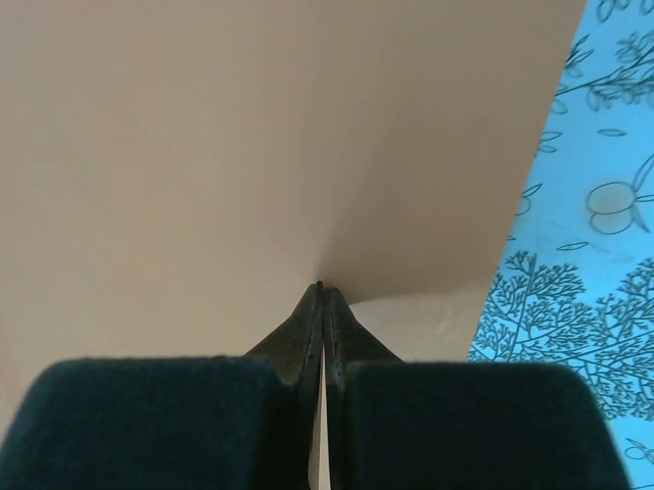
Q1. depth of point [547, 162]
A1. around 10.9 centimeters

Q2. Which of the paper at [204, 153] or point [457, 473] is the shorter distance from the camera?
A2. point [457, 473]

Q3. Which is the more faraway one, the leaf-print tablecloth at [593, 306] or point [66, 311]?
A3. point [66, 311]

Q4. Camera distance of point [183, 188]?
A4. around 15.1 centimeters

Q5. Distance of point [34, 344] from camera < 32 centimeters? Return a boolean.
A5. true

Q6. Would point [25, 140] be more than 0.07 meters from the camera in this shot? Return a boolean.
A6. true

